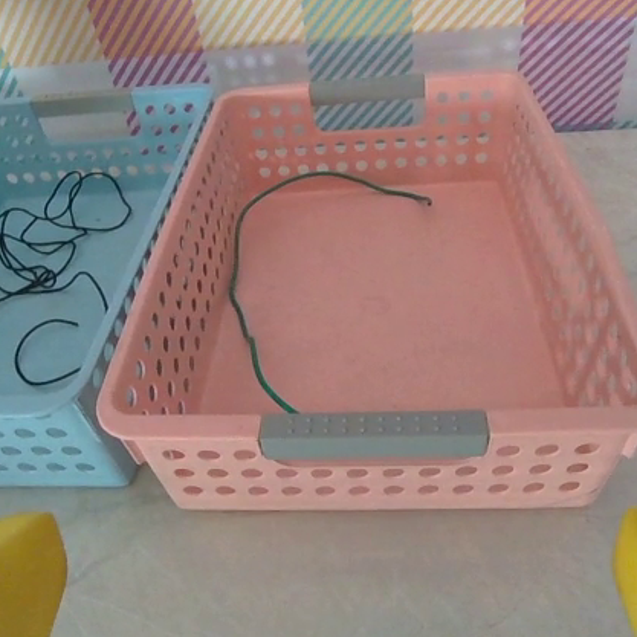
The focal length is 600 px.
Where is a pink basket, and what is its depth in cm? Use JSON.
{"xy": [468, 321], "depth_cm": 35.0}
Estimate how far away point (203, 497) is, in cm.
26.8
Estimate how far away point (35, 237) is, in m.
0.455
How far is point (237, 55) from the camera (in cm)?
50.6
